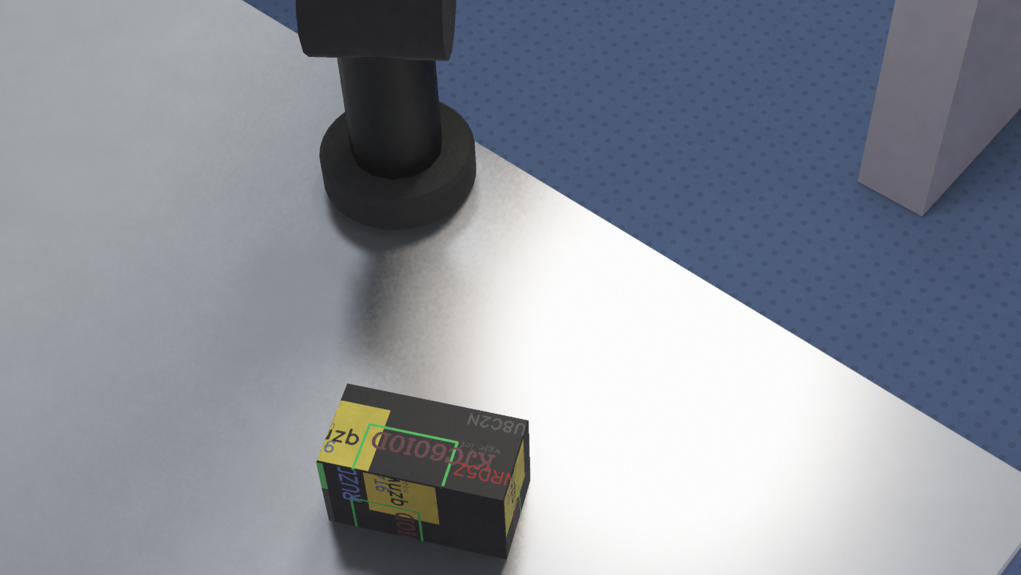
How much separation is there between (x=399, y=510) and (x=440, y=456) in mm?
53

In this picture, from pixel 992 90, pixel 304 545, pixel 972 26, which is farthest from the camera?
pixel 992 90

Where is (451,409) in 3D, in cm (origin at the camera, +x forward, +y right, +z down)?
(109.9, -4.1, 8.4)

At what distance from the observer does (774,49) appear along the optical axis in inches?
108.45

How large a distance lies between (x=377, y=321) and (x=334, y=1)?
9.94 inches

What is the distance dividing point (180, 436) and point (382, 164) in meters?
0.27

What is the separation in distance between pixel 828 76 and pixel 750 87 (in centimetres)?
13.5

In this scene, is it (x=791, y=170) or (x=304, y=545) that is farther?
(x=791, y=170)

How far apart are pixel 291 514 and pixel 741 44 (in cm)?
181.1

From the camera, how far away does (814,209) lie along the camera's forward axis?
252.5 cm

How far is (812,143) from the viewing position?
2614mm

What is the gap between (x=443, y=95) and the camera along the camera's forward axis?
270.6 centimetres

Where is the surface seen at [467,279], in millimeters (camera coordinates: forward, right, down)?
(1270, -34, -6)

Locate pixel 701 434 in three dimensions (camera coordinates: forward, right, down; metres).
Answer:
(1.173, 0.140, 0.107)

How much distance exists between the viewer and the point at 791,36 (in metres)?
2.77

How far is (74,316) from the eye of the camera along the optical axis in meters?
1.26

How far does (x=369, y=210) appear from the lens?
128.7cm

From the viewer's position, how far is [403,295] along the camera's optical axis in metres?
1.26

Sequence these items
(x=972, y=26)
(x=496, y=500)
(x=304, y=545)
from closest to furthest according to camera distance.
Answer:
1. (x=496, y=500)
2. (x=304, y=545)
3. (x=972, y=26)

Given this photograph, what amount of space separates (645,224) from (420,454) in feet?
4.85

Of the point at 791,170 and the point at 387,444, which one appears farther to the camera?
the point at 791,170

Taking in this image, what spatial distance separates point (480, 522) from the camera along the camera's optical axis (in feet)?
3.55

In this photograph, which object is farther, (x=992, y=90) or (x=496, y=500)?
(x=992, y=90)
